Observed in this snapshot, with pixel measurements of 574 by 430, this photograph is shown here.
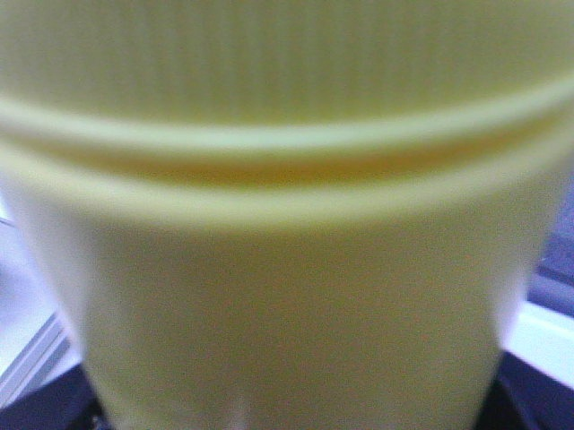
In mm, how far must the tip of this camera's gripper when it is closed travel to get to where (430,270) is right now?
46

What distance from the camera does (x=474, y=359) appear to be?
0.116m

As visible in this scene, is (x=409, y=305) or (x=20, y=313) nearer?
(x=409, y=305)

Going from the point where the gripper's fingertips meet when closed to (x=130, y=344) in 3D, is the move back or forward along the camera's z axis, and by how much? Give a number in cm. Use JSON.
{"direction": "back", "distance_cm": 1.9}

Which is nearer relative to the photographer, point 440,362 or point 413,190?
point 440,362

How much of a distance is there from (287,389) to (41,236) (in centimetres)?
22.7

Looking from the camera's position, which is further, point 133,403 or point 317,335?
point 317,335

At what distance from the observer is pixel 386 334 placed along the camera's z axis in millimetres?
88

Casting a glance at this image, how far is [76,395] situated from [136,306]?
34mm

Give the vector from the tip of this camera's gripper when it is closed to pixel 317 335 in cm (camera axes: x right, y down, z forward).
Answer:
(0.4, -0.5, -2.5)

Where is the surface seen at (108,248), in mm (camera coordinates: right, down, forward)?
(-91, 23, 230)

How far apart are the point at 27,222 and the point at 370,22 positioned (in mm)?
243

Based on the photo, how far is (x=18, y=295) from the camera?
0.311 metres

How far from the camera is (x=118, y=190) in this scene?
27.2 centimetres

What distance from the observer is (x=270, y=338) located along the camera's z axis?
0.088 meters

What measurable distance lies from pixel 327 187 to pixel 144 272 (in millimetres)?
69

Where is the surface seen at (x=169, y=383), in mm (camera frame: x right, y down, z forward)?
(-19, 30, 74)

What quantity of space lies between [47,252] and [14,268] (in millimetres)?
100

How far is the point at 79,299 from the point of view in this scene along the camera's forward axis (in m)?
0.204

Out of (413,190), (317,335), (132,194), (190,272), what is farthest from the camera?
(132,194)

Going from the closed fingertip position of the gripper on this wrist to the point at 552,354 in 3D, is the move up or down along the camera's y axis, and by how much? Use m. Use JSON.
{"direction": "down", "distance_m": 0.104}

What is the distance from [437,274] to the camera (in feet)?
0.445

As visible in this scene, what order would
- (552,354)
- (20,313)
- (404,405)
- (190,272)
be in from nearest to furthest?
1. (404,405)
2. (190,272)
3. (20,313)
4. (552,354)

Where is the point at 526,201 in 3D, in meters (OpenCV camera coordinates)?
(0.154, -0.002, 0.283)

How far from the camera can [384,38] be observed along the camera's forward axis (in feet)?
0.929

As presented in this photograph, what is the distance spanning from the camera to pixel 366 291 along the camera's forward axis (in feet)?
0.353

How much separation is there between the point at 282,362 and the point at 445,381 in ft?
0.092
